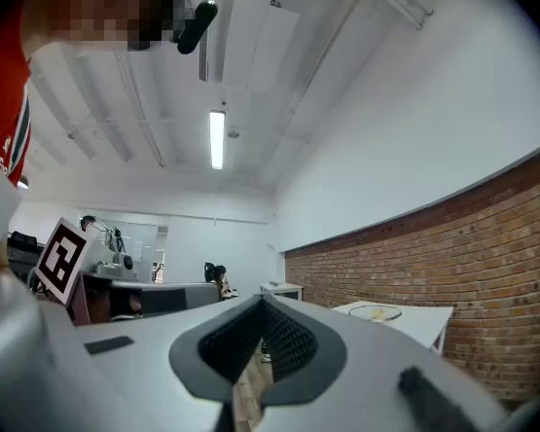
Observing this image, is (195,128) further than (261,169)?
No

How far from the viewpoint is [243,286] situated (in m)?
2.927

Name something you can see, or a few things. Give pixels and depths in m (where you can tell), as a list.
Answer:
- table [425, 324]
- lid [376, 312]: 0.781 m

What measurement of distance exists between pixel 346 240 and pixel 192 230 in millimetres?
2984

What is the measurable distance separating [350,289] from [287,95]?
270.7 cm

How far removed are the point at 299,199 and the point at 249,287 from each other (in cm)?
210.0

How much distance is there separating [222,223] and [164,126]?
239.7 centimetres

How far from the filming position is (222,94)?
1.894m

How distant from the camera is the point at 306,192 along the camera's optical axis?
2.389m

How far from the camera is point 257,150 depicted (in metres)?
2.872

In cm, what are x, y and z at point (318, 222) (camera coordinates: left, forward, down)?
(-68.1, 201.1, 8.5)

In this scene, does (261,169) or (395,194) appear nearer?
(395,194)

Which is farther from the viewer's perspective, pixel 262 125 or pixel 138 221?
pixel 138 221

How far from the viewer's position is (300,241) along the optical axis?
243.2cm

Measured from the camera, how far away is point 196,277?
270.0cm

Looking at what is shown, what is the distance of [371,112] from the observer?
3.924 ft

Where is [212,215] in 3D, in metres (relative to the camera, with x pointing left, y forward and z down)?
(1.324, 3.251, -0.018)

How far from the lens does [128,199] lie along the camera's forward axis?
2748mm
